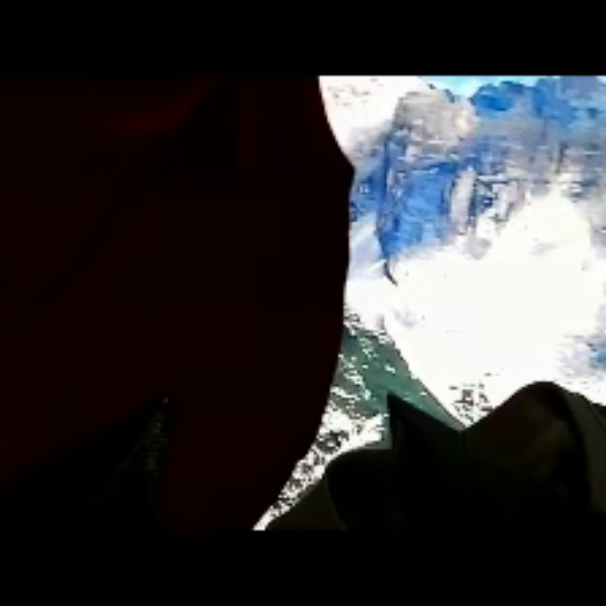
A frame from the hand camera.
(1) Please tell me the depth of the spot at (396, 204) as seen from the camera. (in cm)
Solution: The spot at (396, 204) sits about 40.1cm away.
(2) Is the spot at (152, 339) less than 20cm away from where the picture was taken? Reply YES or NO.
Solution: NO
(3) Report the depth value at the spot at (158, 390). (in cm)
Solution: Looks like 40.4cm.
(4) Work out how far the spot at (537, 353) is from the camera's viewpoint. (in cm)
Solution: 38.7cm from the camera.
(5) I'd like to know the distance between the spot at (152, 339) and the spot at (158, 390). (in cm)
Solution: About 3.4cm.
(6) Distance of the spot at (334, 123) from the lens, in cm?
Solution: Somewhere near 40.6cm.
